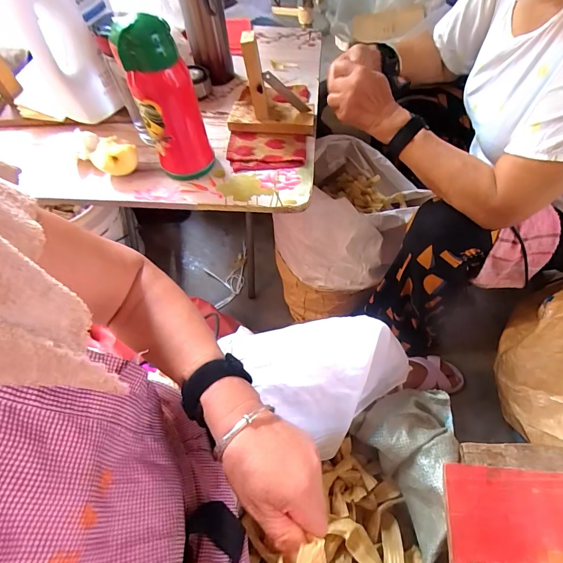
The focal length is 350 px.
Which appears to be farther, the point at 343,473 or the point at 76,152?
the point at 76,152

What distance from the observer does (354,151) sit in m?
0.822

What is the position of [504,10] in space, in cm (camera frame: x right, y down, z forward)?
(37.7, -45.4, 56.0)

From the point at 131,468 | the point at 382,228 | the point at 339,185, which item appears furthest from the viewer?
the point at 339,185

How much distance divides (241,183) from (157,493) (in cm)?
43.3

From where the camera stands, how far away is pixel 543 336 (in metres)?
0.614

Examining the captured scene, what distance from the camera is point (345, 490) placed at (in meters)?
0.483

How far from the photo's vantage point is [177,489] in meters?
0.299

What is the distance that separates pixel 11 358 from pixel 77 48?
59.2cm

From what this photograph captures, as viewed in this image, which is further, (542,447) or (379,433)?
(379,433)

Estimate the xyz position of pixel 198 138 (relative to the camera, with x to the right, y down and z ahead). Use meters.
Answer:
(-0.119, -0.215, 0.557)

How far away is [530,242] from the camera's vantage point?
0.562m

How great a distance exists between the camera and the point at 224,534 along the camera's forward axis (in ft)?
1.123

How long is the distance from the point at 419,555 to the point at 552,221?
56.5 centimetres

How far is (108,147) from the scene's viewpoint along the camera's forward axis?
1.881 feet

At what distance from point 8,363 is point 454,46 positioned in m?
0.848

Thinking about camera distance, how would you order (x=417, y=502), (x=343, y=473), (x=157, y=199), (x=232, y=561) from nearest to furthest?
(x=232, y=561) → (x=417, y=502) → (x=343, y=473) → (x=157, y=199)

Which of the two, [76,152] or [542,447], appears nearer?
[542,447]

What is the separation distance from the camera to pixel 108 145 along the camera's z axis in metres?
0.575

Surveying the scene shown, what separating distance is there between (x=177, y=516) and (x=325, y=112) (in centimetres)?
90.6

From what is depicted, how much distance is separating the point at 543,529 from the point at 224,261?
92.8 centimetres

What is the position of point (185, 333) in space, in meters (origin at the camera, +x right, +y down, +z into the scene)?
(-0.086, 0.048, 0.341)

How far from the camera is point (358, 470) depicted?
19.54 inches
